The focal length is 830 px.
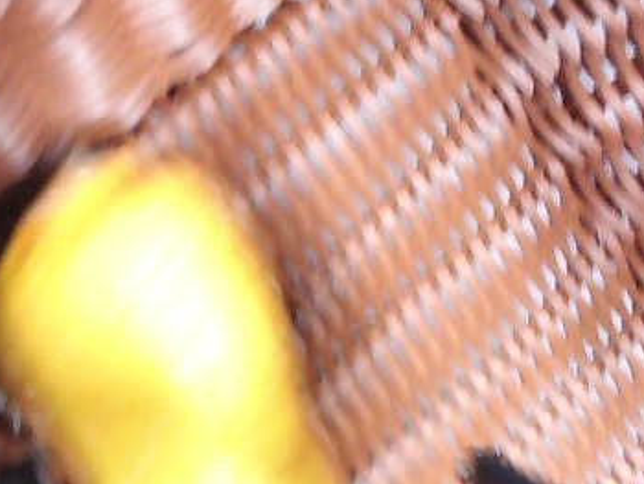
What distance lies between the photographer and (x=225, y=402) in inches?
8.21

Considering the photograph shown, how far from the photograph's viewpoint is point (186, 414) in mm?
204

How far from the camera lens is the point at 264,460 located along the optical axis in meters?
0.214

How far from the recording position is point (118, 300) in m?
0.196

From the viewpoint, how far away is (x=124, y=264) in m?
0.196

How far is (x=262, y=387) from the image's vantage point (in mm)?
217

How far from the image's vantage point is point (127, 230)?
19.6cm

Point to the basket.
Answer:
(540,238)

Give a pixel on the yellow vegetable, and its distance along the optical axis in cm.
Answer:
[186,475], 20.4 cm
